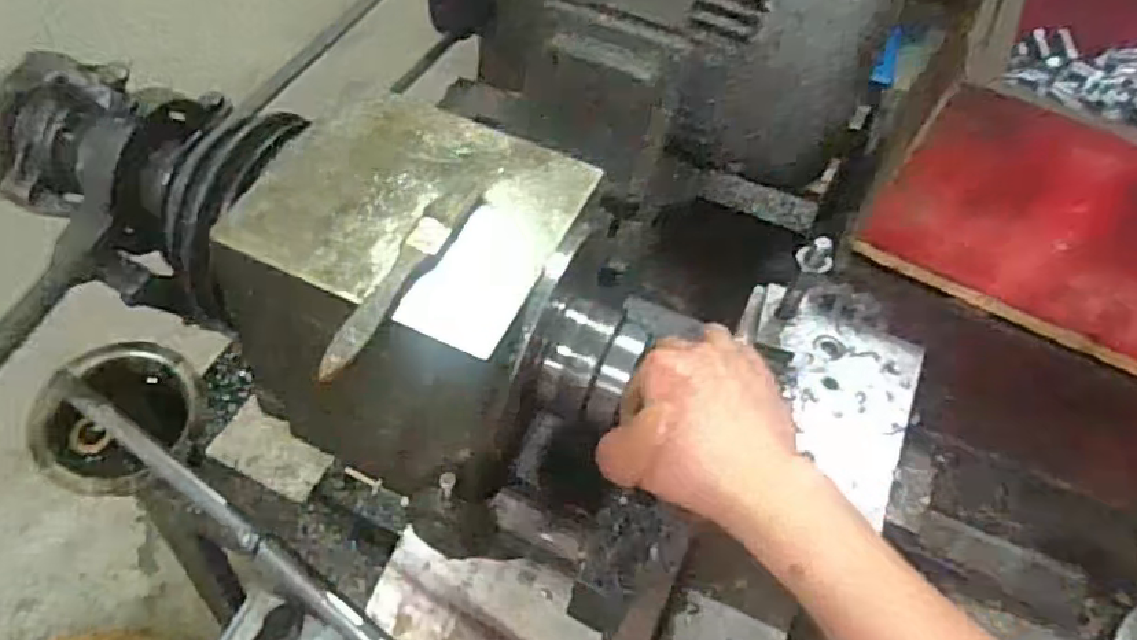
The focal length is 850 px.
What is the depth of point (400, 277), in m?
0.442
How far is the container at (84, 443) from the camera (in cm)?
68.7
